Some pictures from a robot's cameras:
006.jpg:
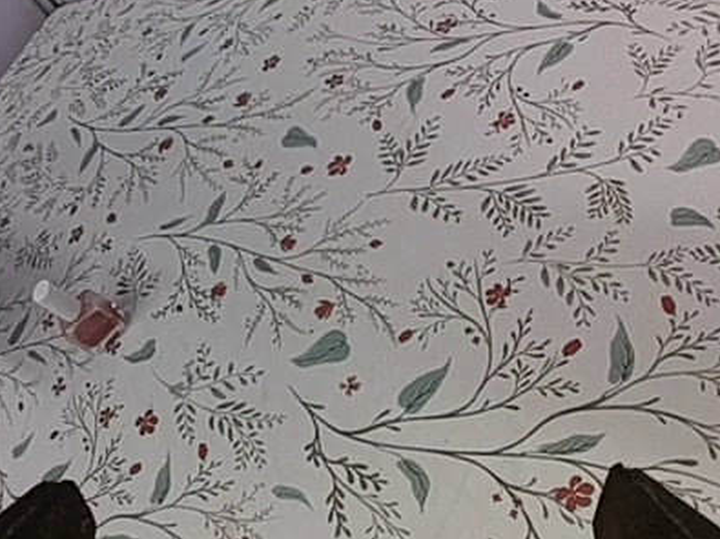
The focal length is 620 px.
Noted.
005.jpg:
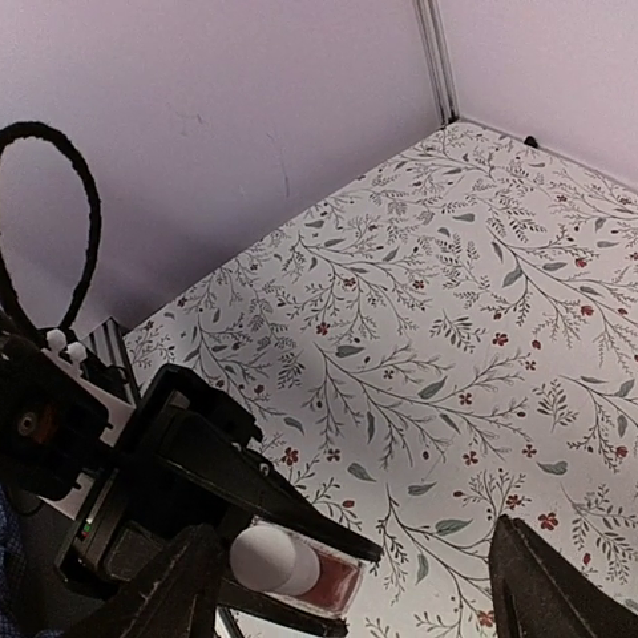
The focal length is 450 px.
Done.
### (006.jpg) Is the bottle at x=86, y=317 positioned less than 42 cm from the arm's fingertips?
Yes

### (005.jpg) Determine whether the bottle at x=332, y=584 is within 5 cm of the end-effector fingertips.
Yes

